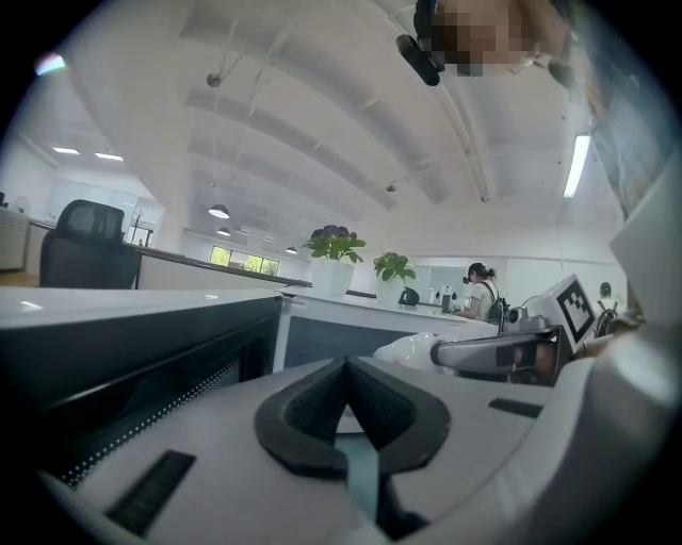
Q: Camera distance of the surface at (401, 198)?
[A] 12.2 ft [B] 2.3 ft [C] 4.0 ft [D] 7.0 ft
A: [A]
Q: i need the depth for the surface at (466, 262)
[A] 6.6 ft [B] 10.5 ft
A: [B]
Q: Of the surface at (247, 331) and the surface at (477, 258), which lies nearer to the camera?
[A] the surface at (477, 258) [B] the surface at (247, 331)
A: [B]
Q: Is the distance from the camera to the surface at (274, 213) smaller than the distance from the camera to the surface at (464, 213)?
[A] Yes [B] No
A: [B]
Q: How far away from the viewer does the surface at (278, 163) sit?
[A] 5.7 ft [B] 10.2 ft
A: [B]
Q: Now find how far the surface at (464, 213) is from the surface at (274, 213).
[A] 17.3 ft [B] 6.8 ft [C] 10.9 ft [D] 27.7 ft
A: [A]
